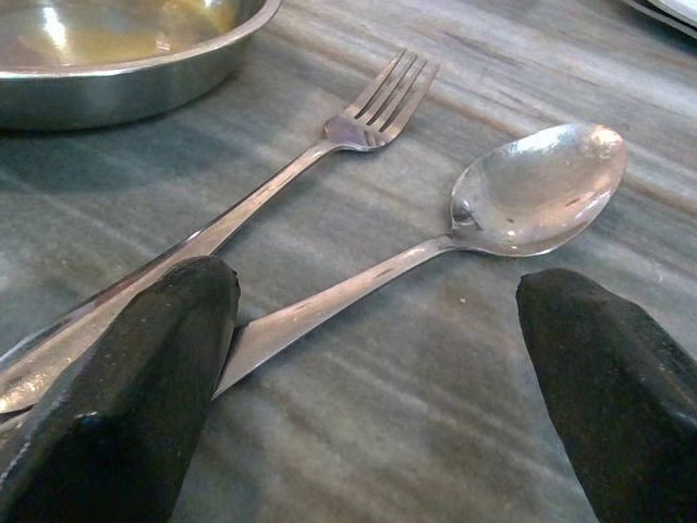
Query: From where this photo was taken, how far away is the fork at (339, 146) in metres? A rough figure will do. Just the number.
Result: 0.14
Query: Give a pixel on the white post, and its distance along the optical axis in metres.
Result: Not in this picture
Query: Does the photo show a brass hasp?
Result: No
